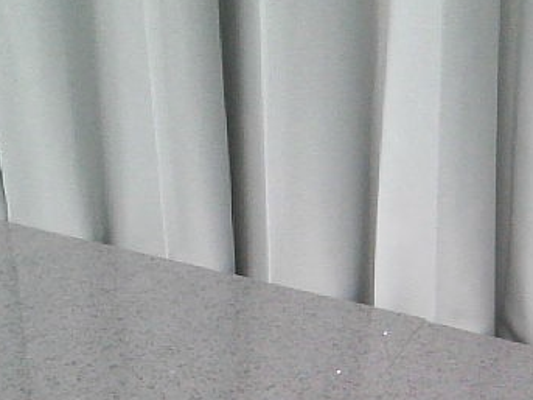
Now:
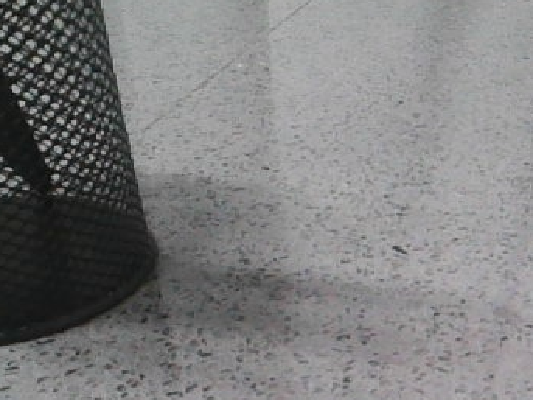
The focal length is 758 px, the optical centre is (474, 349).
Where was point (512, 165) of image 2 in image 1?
out of view
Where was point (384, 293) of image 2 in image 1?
out of view
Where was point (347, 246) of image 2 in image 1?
out of view
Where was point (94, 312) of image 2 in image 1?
out of view
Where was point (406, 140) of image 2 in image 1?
out of view
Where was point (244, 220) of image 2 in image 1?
out of view
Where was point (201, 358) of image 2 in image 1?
out of view
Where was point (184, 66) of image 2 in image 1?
out of view
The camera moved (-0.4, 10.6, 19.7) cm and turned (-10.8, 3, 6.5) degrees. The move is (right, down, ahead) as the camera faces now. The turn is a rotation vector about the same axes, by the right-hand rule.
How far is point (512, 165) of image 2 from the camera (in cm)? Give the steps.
Same point in image 1: out of view, so can't triangulate
Estimated depth ≈ 32.6 cm
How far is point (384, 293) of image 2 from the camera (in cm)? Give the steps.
Same point in image 1: out of view, so can't triangulate
Estimated depth ≈ 24.0 cm
